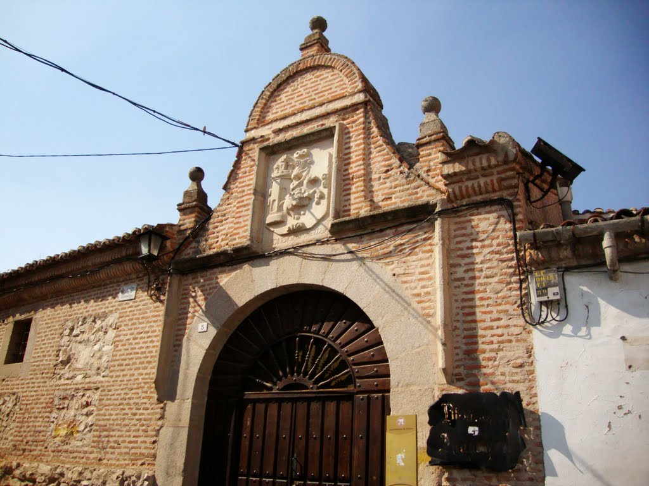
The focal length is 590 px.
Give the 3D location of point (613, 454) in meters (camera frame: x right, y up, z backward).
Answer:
(2.11, -1.54, -4.26)

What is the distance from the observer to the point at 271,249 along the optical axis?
6965 mm

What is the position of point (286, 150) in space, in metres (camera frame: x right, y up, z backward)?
(-0.48, 1.17, -7.40)

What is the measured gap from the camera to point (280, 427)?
627 cm

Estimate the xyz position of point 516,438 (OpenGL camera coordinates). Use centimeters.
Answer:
(151, -154, -460)

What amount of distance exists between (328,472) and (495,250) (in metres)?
2.68

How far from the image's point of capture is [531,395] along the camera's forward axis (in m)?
4.71

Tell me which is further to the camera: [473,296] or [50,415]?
[50,415]

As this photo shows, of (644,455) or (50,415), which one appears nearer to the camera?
(644,455)

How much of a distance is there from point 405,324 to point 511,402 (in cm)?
122

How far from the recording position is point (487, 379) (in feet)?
16.2

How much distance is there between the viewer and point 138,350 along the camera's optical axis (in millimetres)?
7504

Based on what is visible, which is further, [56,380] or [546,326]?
[56,380]

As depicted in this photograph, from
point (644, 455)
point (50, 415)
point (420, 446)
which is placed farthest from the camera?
point (50, 415)

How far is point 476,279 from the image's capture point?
530 cm

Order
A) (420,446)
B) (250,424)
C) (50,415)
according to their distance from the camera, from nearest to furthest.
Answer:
1. (420,446)
2. (250,424)
3. (50,415)

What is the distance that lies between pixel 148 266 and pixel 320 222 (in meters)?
2.64

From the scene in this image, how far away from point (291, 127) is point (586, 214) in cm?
393

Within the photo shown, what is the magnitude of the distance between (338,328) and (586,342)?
252cm

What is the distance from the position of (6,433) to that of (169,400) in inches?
134

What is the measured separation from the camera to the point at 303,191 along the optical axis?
692cm

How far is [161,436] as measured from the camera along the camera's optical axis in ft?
22.2

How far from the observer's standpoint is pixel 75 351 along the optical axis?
8.30 metres
